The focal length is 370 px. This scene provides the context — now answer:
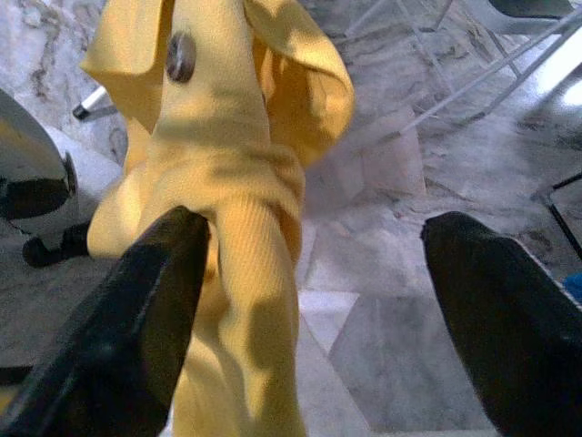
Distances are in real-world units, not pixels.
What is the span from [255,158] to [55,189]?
46.2 cm

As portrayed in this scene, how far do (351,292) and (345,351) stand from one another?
0.462ft

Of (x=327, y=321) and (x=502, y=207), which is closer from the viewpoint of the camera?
(x=327, y=321)

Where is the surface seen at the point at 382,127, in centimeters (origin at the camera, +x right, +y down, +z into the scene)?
(28.2, -26.9, 113.2)

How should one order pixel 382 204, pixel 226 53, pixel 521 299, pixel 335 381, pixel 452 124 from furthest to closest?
pixel 452 124 > pixel 382 204 > pixel 335 381 > pixel 226 53 > pixel 521 299

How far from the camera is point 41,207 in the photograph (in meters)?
0.464

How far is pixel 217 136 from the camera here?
0.323 ft

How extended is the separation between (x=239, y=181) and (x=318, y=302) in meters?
0.839

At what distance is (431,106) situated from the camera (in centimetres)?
123.5

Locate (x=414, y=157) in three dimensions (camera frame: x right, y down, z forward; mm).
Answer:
(377, -176, 1126)

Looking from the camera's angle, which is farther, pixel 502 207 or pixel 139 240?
pixel 502 207

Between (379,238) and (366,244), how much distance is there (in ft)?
0.146

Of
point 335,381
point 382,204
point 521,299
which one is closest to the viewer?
point 521,299

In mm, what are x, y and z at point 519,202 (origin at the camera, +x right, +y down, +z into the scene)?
(737, -39, 1183)

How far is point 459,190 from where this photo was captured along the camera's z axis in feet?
3.698

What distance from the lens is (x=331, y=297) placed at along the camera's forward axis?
90.9 cm

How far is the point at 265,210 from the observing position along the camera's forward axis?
88mm

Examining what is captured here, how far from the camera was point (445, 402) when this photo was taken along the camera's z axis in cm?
88.3

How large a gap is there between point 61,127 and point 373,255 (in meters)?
0.839

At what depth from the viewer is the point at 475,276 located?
0.244 ft

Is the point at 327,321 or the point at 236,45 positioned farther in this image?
the point at 327,321

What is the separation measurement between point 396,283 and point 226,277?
943 millimetres

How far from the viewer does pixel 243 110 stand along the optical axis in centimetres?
10.0
